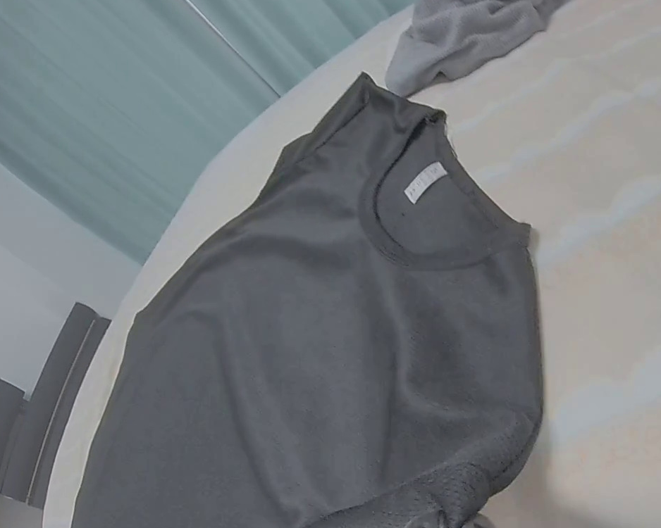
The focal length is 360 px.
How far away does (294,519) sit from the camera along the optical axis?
145 millimetres

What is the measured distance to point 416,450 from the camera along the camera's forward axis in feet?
0.410

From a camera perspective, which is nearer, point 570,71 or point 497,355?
point 497,355

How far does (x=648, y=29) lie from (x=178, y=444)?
0.485 metres

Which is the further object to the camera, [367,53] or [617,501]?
[367,53]

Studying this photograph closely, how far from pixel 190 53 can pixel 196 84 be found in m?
0.146

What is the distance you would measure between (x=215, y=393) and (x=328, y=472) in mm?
137

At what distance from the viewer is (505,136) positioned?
0.721ft

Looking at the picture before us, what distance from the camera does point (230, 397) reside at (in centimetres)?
24.0

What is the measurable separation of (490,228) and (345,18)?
1.553m

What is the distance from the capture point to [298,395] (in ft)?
0.637

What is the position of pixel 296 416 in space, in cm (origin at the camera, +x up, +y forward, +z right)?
(-7.8, 18.5, -2.1)

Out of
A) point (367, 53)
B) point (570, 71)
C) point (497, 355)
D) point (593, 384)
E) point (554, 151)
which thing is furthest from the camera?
point (367, 53)

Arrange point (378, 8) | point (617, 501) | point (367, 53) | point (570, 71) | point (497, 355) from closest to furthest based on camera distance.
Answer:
point (617, 501)
point (497, 355)
point (570, 71)
point (367, 53)
point (378, 8)

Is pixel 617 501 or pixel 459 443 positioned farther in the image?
pixel 459 443

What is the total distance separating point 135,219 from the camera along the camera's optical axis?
240.9 cm

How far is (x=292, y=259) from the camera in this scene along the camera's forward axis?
0.950 feet

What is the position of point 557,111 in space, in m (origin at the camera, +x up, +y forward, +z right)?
(0.104, 0.199, 0.137)

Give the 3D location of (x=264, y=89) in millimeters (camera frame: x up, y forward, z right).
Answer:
(783, 1659, -323)

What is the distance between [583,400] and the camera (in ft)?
0.312

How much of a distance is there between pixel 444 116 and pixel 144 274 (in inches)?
37.67

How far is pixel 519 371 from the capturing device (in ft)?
0.372

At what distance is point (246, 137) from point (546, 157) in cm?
115.6
